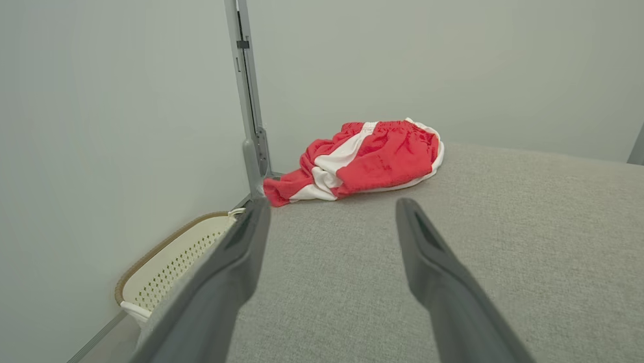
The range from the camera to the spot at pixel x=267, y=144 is 106.1 centimeters.
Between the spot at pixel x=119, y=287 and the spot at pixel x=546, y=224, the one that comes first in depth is the spot at pixel x=546, y=224.
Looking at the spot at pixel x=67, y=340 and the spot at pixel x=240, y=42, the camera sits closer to the spot at pixel x=67, y=340.
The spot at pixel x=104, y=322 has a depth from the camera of 55.6 centimeters.
